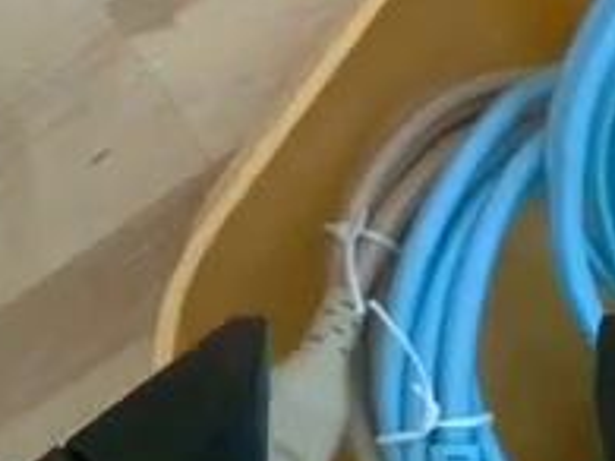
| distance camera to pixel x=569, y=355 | 11 inches |
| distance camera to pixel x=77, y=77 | 10 inches |
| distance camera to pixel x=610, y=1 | 7 inches |
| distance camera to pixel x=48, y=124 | 10 inches |
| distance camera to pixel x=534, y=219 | 11 inches |
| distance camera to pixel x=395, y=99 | 10 inches |
